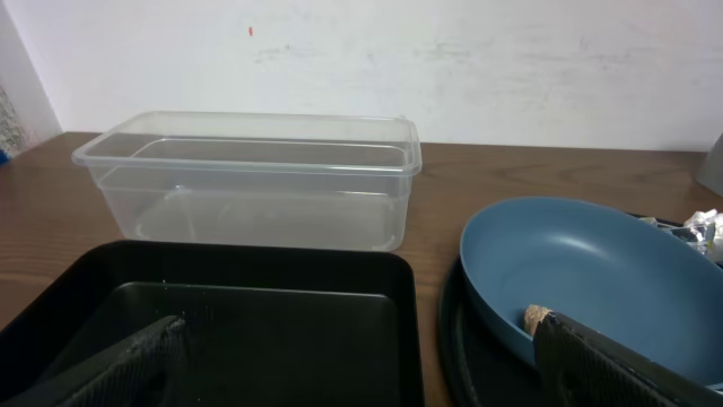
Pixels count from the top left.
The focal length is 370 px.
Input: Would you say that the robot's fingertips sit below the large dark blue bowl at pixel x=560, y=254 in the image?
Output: yes
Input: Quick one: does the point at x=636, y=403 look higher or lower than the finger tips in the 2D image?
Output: lower
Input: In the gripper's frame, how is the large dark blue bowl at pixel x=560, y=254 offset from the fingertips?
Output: 19.0 cm to the right / 12.8 cm down / 22.5 cm forward
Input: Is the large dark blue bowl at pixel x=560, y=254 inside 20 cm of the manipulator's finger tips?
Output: no
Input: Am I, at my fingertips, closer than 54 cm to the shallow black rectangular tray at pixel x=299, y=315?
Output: yes
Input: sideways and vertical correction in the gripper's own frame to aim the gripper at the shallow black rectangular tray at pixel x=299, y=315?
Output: 5.2 cm to the left / 14.0 cm down
